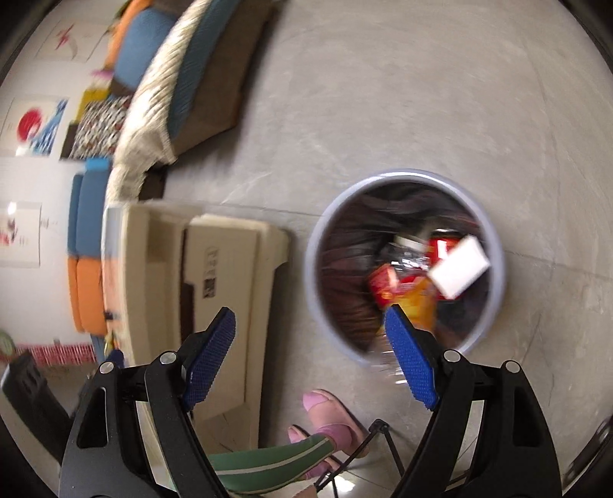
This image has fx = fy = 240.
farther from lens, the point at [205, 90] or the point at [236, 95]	the point at [236, 95]
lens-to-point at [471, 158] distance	39 cm
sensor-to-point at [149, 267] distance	38 cm
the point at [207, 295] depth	48 cm
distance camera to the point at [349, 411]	53 cm
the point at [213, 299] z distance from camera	50 cm
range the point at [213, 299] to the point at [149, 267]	17 cm
